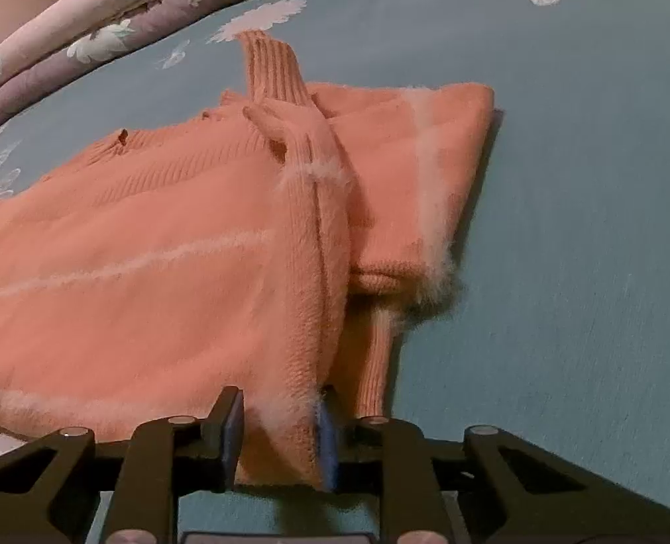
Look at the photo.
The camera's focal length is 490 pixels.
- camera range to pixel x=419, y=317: 19 centimeters
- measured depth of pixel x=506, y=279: 18 centimeters
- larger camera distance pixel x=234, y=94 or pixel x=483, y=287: pixel x=234, y=94
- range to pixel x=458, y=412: 15 centimeters
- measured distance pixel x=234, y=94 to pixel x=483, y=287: 30 centimeters
